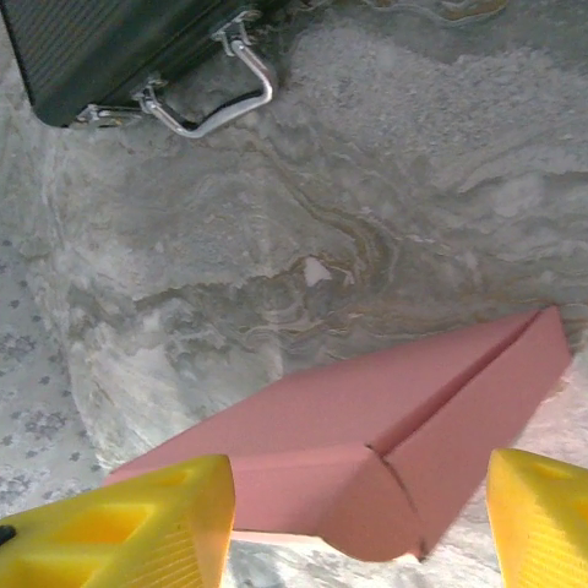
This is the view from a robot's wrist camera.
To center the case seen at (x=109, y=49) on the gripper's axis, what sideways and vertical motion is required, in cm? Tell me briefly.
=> Go 13.8 centimeters left and 8.3 centimeters up.
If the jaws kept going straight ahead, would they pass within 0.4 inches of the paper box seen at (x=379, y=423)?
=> no
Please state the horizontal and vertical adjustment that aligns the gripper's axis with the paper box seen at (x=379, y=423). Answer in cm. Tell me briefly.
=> It's 0.6 centimeters right and 2.5 centimeters down.
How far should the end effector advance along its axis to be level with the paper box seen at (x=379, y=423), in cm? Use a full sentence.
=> Only counting the approach direction, the paper box seen at (x=379, y=423) is forward of the fingertip plane by 4.5 centimeters.
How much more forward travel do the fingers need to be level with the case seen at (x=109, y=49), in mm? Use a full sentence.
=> Along the gripper's pointing direction, the case seen at (x=109, y=49) lies ahead of the fingertips by 229 millimeters.
